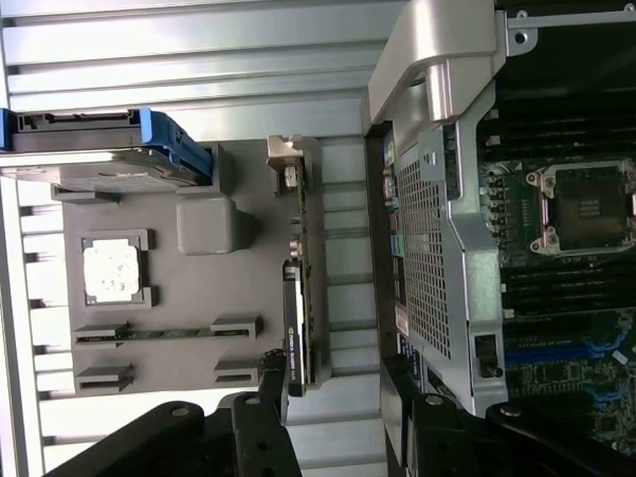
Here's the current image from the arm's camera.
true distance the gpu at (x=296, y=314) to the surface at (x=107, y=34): 28.9 centimeters
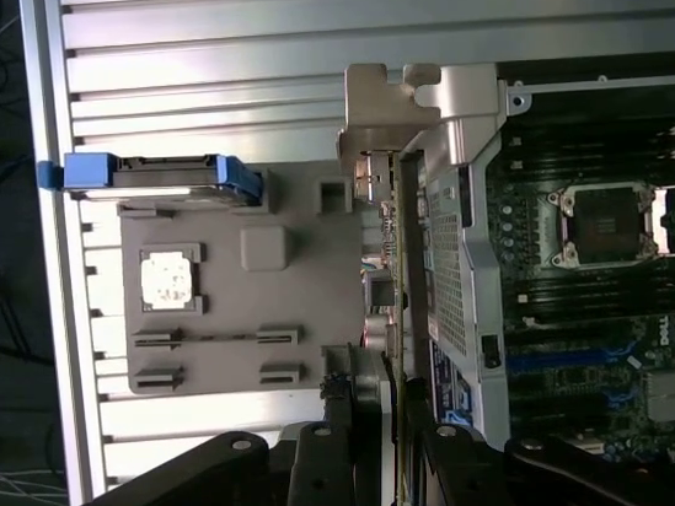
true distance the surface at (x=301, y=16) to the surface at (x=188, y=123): 14.2 centimeters
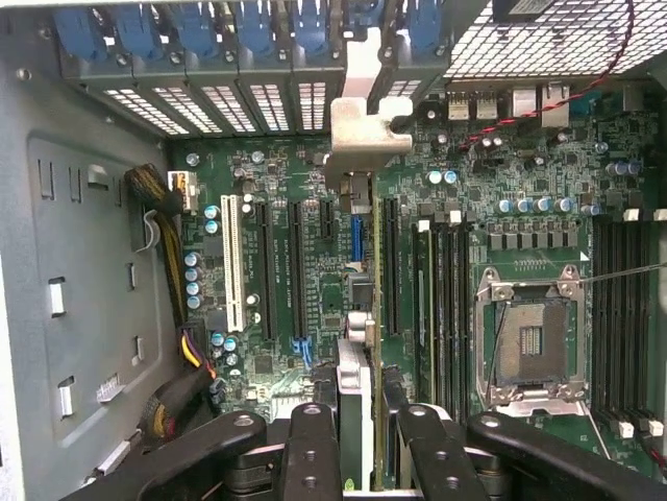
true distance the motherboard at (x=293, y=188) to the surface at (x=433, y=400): 16.9 centimeters
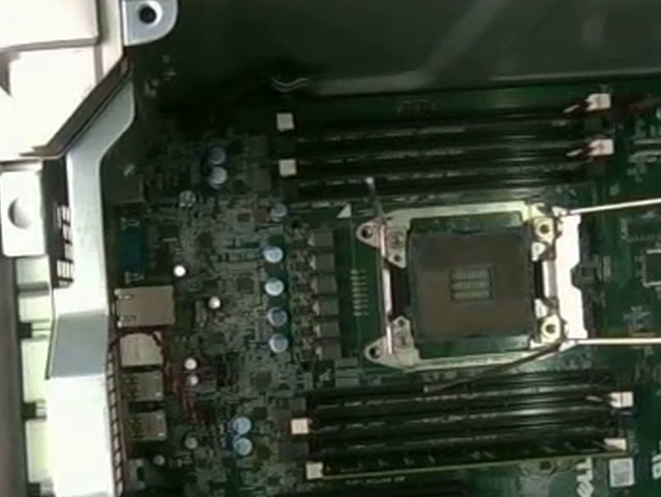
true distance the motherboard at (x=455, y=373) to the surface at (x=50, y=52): 23.5 centimeters
